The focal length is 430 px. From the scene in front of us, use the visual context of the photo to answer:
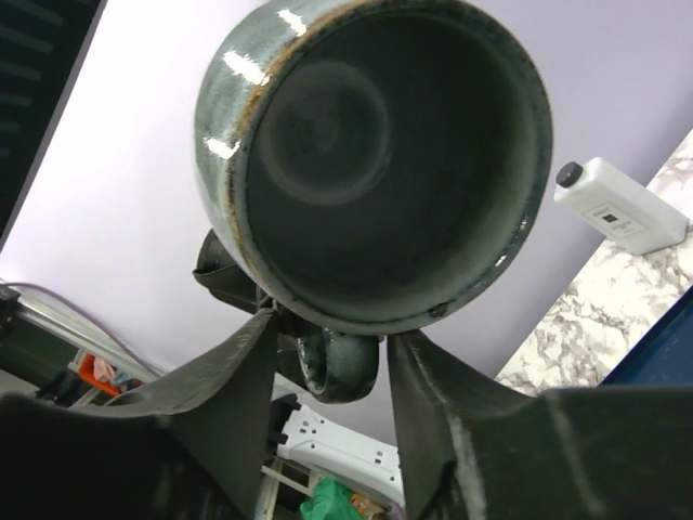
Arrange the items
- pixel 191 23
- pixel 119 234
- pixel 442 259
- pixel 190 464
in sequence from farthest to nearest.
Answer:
pixel 119 234, pixel 191 23, pixel 442 259, pixel 190 464

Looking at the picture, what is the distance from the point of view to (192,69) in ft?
2.303

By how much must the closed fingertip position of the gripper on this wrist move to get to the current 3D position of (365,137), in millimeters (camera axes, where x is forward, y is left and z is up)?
(4, -12, 65)

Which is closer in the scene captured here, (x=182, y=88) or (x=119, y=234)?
(x=182, y=88)

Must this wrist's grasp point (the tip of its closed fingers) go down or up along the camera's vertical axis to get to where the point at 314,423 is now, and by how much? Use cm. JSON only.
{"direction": "down", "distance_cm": 19.3}

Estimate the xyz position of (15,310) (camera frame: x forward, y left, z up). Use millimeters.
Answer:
(776, 617, -89)

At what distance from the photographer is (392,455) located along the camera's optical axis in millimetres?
556

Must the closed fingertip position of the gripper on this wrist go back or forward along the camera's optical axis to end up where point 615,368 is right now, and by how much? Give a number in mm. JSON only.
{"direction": "forward", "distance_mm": 396}

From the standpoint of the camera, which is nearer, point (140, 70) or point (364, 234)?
point (364, 234)

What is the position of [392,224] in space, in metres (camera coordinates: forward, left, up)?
(0.149, -0.015, 0.013)

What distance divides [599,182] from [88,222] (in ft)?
2.741

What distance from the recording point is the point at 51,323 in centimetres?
78.9

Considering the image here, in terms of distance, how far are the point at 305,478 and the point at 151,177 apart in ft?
8.585

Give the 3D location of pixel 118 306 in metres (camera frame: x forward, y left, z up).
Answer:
(0.808, 0.442, -0.084)

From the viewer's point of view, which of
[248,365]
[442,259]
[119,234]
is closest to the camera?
[248,365]

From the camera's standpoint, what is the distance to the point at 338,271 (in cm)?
14.0

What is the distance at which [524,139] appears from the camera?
114 millimetres

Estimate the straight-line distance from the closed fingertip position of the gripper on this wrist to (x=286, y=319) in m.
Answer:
0.019

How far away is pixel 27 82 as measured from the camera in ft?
8.106

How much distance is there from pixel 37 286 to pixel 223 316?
0.352m

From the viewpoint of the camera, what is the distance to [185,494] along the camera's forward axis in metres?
0.065

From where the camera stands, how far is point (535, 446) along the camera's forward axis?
3.5 centimetres

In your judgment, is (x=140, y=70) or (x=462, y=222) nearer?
(x=462, y=222)

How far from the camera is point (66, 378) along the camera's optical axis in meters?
2.498

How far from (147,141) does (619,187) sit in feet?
2.419

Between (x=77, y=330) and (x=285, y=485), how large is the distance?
8.274 ft

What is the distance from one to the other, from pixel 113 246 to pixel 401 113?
78.0 cm
